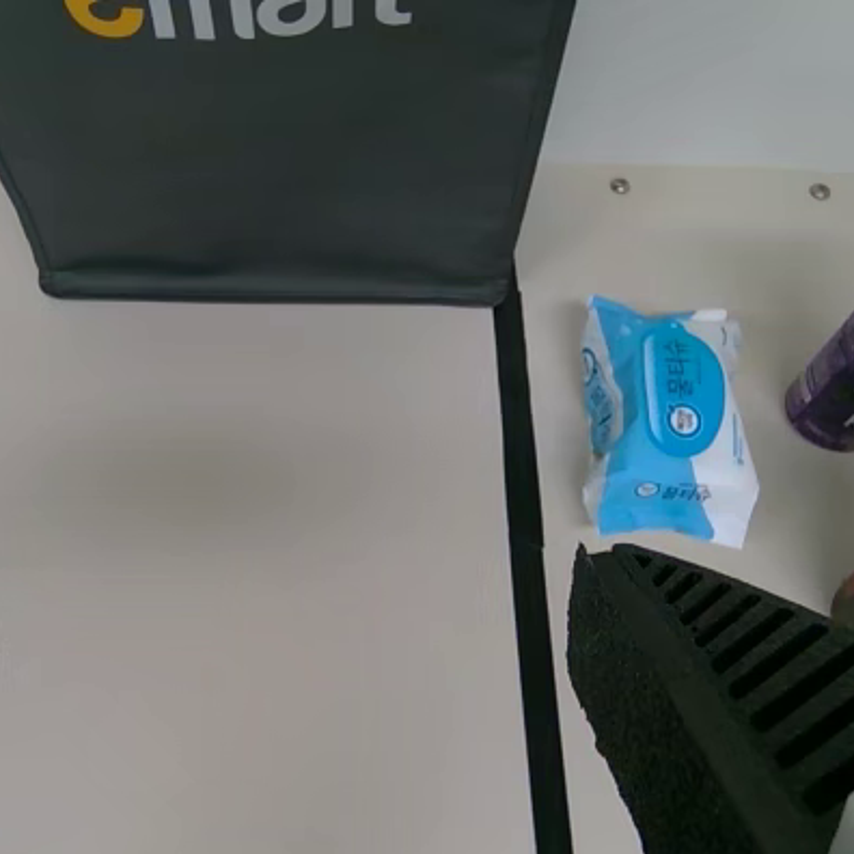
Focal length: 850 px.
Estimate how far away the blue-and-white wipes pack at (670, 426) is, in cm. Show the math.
Real size ≈ 12.0 cm
Edges: (669, 316), (672, 530)
Apparent size = √((672 − 669)² + (530 − 316)²) = 214 px
Distance from the camera = focal length × real size / apparent size = 850 × 12.0 / 214 = 47.7 cm
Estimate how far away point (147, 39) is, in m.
0.388
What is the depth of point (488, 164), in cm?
45.3
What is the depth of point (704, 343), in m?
0.465
